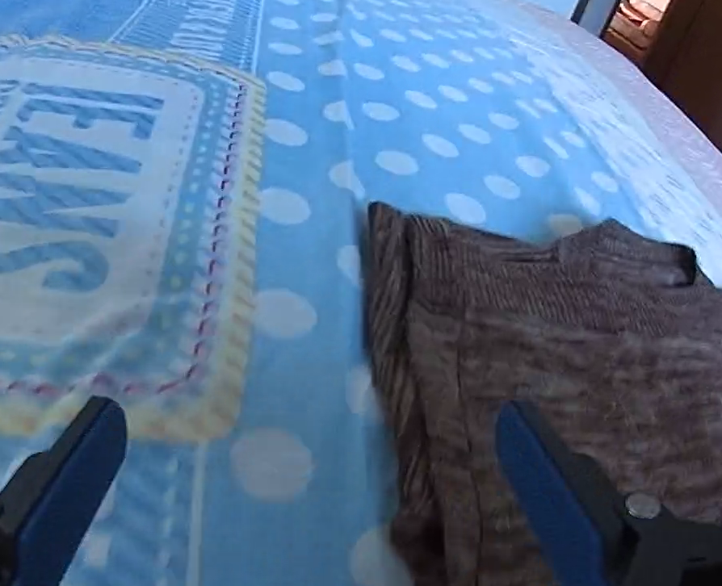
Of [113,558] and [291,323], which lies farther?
[291,323]

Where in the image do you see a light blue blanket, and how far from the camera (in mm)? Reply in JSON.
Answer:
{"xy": [288, 233], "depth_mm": 253}

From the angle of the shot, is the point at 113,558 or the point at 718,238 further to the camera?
the point at 718,238

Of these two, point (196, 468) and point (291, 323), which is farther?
point (291, 323)

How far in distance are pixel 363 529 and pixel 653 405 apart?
0.186 m

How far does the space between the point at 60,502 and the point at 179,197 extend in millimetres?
199

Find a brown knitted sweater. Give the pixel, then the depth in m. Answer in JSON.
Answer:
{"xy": [603, 362], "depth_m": 0.255}

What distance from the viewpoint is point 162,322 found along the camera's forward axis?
7.65 inches

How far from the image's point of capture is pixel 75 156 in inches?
9.42

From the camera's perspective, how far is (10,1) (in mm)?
346

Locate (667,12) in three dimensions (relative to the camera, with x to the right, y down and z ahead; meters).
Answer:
(1.933, -1.641, 2.223)

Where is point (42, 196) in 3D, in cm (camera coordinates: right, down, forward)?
(-16.5, -4.9, 21.5)

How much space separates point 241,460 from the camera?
6.64 inches

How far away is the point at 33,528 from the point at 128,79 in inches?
12.82

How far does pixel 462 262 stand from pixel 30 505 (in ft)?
0.790

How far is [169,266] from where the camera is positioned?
21.4cm

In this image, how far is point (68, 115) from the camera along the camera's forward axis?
25.7 cm

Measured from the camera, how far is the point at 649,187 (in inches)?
18.34

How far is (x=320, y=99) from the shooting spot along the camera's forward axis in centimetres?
35.7
